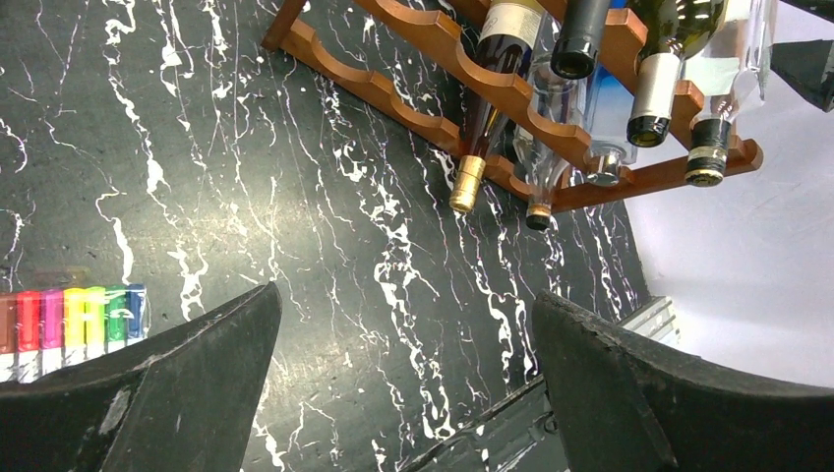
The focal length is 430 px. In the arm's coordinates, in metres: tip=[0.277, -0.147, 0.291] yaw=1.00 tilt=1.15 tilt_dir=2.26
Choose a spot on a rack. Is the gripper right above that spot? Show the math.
Rack: at (427, 29)
Going straight down, the gripper lands at: (225, 305)
Error right in the picture ≈ 0.111 m
Error up in the picture ≈ 0.228 m
Picture right, in the arm's axes = (cos(yaw), sin(yaw)) = (cos(1.00), sin(1.00)) = (0.540, 0.841)
Picture up, in the arm's axes = (-sin(yaw), cos(yaw)) = (-0.841, 0.540)
Move = error right * picture right + error up * picture up = 0.111 * (0.540, 0.841) + 0.228 * (-0.841, 0.540) = (-0.132, 0.216) m
Target = tip + move = (0.277, -0.147) + (-0.132, 0.216) = (0.145, 0.069) m
Length of the move = sqrt((-0.132)^2 + 0.216^2) = 0.253 m
Lined up (within 0.02 m)? 0.253 >= 0.02, so no
